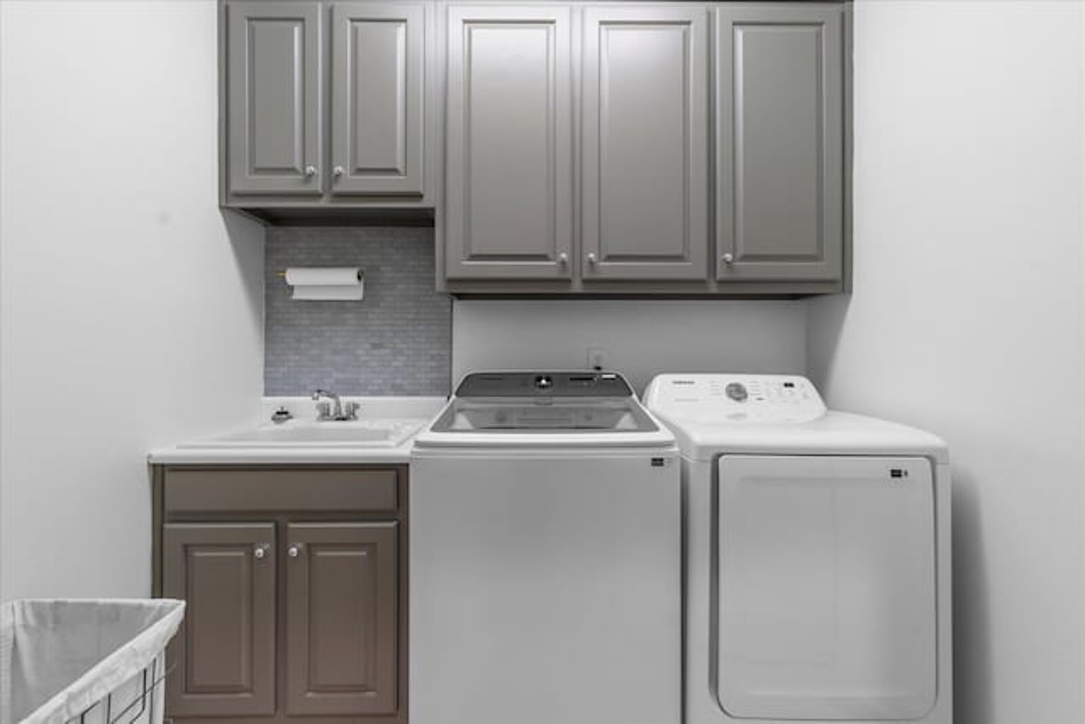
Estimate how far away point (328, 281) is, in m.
2.02
